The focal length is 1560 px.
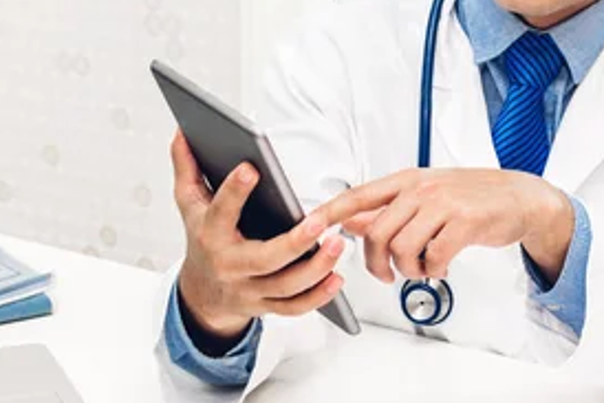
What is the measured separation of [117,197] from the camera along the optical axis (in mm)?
2771

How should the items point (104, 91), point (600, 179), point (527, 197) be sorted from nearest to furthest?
point (527, 197) → point (600, 179) → point (104, 91)

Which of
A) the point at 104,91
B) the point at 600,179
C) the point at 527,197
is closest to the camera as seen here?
the point at 527,197

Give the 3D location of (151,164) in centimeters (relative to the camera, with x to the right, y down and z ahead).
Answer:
(-26, -6, 270)

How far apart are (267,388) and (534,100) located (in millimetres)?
431

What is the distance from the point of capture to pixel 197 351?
1.32m

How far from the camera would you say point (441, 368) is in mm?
1410

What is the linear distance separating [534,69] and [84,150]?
1351mm

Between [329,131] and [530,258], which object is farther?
[329,131]

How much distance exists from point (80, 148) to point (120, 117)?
0.12m

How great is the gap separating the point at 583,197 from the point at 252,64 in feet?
3.08

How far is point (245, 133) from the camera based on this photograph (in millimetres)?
1113

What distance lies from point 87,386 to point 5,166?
1564 mm

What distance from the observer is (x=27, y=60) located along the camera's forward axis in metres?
2.81

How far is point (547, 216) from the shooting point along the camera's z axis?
129 cm

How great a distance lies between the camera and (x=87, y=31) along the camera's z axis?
8.89 feet

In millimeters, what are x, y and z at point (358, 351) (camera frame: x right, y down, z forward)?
(53, 140, 1463)

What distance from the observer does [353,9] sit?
169 cm

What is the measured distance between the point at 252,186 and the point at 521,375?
1.17 feet

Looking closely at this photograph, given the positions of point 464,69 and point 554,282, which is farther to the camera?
point 464,69

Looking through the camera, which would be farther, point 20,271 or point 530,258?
point 20,271

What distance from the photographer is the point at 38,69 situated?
9.20ft

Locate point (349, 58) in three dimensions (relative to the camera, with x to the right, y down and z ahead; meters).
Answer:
(0.05, -0.15, 1.66)
